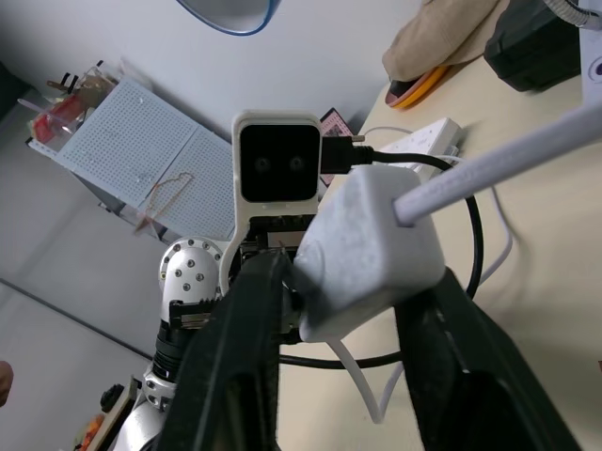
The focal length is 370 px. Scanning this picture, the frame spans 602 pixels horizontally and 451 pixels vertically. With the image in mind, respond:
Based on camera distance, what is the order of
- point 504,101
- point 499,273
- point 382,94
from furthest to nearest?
point 382,94, point 504,101, point 499,273

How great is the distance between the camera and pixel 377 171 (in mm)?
73

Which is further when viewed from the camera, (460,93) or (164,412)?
(460,93)

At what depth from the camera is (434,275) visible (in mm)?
66

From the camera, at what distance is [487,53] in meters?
0.362

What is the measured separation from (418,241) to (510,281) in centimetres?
23.6

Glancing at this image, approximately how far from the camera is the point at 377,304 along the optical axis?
7.4cm

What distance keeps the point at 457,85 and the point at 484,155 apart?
54.9cm

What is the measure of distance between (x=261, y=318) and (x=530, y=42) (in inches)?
14.92

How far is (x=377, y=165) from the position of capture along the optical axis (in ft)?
0.246

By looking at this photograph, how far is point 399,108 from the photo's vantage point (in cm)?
68.0

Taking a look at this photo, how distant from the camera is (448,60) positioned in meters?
0.564

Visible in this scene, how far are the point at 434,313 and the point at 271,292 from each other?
29 millimetres

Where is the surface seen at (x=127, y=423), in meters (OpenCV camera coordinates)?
(-0.148, 0.174, 0.322)

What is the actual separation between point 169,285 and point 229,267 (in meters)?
0.135

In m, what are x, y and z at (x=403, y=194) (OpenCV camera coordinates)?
(0.020, -0.006, 0.070)

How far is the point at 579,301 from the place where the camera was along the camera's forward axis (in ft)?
0.698

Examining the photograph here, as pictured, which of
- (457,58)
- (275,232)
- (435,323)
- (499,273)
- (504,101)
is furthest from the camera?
(457,58)

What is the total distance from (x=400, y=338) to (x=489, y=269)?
0.792ft

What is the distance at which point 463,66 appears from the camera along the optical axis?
1.826 ft

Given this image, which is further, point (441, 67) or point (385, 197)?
point (441, 67)

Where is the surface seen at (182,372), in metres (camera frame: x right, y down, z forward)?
(-0.018, 0.024, 0.060)

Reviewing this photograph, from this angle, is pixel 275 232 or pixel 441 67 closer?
pixel 275 232
